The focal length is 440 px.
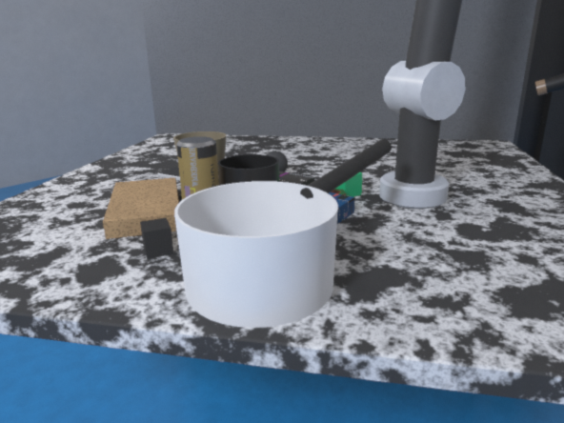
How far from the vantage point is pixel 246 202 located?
1.801 feet

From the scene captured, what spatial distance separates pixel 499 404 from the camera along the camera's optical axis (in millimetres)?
1247

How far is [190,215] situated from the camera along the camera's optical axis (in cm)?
49.7

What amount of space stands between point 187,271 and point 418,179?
1.431ft

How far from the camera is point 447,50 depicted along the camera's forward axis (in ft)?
2.158

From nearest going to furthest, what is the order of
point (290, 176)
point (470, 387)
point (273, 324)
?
point (470, 387) < point (273, 324) < point (290, 176)

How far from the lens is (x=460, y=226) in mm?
646

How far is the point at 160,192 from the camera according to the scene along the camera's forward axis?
0.726 meters

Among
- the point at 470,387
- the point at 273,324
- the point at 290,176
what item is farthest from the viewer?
the point at 290,176

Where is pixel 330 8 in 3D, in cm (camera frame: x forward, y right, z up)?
(115.6, 12.6, 53.3)

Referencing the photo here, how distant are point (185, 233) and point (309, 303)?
13.8 centimetres

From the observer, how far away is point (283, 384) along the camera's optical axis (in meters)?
1.328

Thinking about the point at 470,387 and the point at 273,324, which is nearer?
the point at 470,387

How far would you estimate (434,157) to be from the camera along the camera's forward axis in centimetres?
71.8

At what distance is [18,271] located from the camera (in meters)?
0.537

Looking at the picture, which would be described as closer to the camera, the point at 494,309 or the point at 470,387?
the point at 470,387

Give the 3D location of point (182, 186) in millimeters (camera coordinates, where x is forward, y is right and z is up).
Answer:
(604, -137, 35)

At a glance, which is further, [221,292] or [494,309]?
[494,309]

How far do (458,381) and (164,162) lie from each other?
82.0cm

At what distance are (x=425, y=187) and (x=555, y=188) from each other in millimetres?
282

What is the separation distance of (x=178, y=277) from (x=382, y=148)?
1.048 feet

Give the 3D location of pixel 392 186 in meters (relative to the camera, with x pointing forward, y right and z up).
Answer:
(0.723, 0.181, 0.041)

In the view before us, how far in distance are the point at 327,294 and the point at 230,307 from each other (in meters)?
0.104
